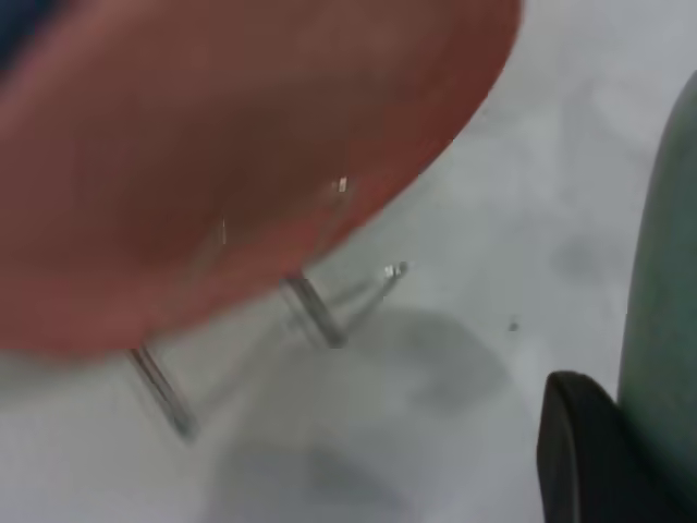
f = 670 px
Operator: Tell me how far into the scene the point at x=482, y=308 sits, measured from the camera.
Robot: approx. 37.4 centimeters
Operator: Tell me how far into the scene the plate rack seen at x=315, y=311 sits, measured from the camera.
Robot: approx. 33.1 centimeters
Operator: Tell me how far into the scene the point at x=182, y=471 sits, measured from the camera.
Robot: approx. 27.8 centimeters
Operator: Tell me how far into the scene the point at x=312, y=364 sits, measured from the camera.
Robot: approx. 31.9 centimeters
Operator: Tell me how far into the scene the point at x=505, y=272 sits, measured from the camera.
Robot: approx. 39.2 centimeters
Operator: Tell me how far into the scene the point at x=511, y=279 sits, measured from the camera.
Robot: approx. 39.1 centimeters
